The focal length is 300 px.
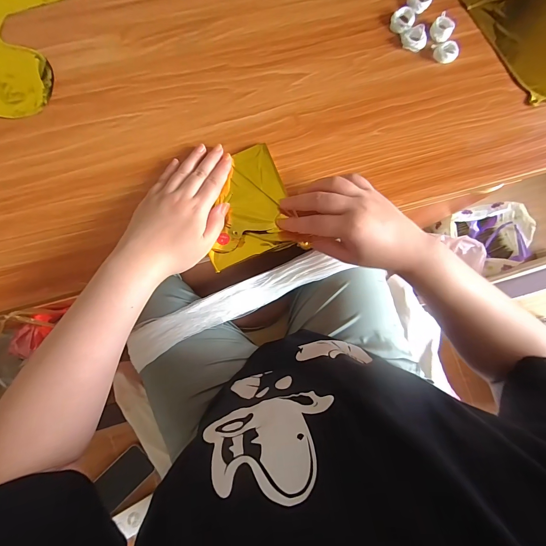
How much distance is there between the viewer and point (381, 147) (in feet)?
1.25

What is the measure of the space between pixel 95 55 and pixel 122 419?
645 millimetres

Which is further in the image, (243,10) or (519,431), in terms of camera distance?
(243,10)

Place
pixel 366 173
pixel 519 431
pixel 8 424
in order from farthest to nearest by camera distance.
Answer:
pixel 366 173 → pixel 8 424 → pixel 519 431

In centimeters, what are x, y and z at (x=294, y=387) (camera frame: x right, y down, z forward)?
(2.4, 12.9, 34.0)

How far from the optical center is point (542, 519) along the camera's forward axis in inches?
6.62

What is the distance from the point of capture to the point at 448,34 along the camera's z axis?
1.286 feet

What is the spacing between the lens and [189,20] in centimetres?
38.0

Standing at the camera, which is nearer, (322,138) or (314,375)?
(314,375)

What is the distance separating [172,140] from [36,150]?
0.513 feet

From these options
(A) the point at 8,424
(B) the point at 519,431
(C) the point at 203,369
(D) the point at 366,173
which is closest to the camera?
(B) the point at 519,431

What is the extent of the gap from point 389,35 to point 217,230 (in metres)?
0.35

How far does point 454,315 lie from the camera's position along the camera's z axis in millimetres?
358

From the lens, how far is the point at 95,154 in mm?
358

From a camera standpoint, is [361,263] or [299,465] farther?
[361,263]

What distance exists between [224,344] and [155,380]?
13.1 centimetres

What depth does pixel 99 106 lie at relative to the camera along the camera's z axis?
36.6cm

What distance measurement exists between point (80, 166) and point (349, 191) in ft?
1.03

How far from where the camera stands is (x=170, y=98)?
14.51 inches

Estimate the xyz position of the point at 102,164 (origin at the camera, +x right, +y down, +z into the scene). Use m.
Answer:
(-0.204, -0.129, 0.358)

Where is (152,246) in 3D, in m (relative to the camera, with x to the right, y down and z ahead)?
(-0.122, -0.027, 0.306)

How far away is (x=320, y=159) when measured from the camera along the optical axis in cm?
37.3

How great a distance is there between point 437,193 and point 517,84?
19.0cm
